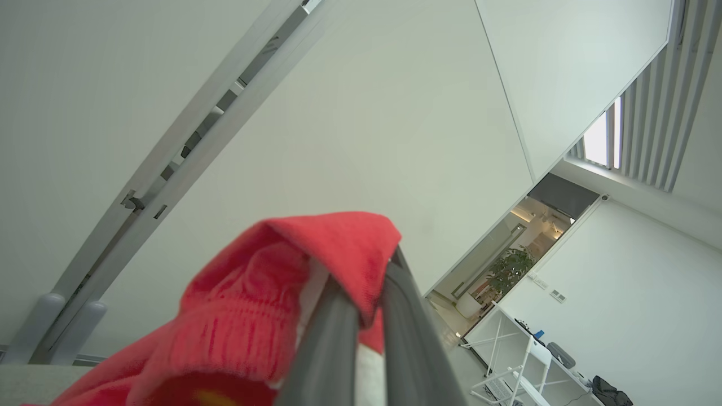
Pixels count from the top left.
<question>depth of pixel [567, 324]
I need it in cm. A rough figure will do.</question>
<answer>about 298 cm</answer>
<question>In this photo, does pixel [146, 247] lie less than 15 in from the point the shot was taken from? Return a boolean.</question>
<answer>false</answer>
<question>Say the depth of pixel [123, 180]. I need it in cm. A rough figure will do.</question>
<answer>about 47 cm</answer>
